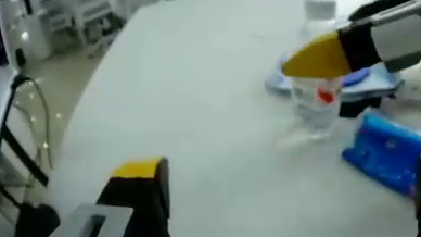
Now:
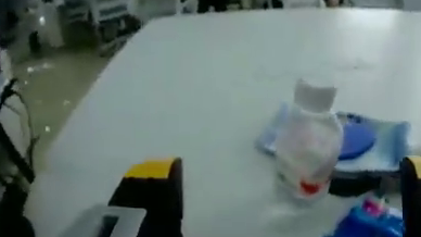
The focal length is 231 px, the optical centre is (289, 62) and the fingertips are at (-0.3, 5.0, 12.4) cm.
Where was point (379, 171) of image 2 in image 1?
[378, 89]
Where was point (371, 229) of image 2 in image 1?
[384, 134]
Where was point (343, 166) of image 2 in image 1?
[348, 90]
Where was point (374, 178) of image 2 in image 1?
[375, 98]
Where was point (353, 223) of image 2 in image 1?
[367, 131]
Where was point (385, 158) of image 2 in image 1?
[382, 81]
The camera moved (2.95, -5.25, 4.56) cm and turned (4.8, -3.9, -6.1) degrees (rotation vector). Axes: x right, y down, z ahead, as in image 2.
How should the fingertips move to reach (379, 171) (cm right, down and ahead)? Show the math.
In image 1: (378, 89)
Lens distortion: too large to triangulate
Depth ≈ 23.6 cm
Right of the camera ≈ 10.6 cm
Down from the camera ≈ 12.8 cm
From the fingertips = (right, down, depth) - fingertips = (10.6, 12.8, 23.6) - (-0.3, 5.0, 12.4) = (10.9, 7.8, 11.2) cm
Between the fingers? no
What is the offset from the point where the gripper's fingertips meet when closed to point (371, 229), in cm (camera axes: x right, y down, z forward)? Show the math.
In image 1: (384, 134)
Lens distortion: too large to triangulate
Depth ≈ 17.2 cm
Right of the camera ≈ 8.0 cm
Down from the camera ≈ 16.4 cm
From the fingertips = (right, down, depth) - fingertips = (8.0, 16.4, 17.2) - (-0.3, 5.0, 12.4) = (8.3, 11.4, 4.8) cm
Between the fingers? no
